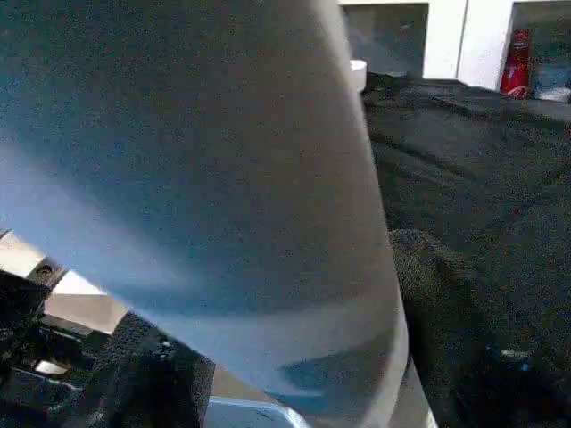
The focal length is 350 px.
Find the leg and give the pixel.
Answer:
(224,178)

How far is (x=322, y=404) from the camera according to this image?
78mm

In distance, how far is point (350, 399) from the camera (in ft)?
0.254

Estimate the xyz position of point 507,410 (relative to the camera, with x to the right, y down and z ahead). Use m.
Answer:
(0.036, 0.032, 0.057)

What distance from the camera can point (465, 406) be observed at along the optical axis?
6.2 cm

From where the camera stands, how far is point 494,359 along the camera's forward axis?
0.200 feet

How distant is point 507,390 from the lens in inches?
2.29

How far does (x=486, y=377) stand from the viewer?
0.200ft

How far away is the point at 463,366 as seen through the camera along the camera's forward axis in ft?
0.210

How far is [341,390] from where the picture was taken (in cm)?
7.5
